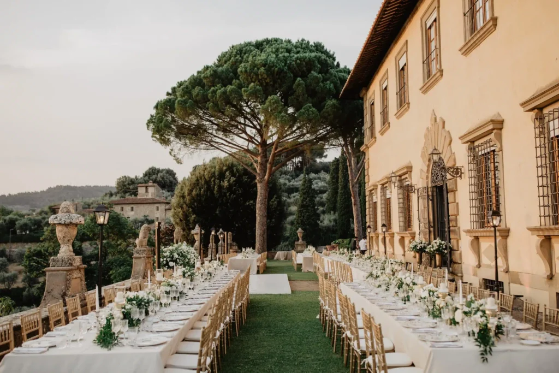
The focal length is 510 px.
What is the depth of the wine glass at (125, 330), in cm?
412.5
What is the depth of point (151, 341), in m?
4.230
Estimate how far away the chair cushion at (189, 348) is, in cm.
512.1
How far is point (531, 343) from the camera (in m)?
3.875
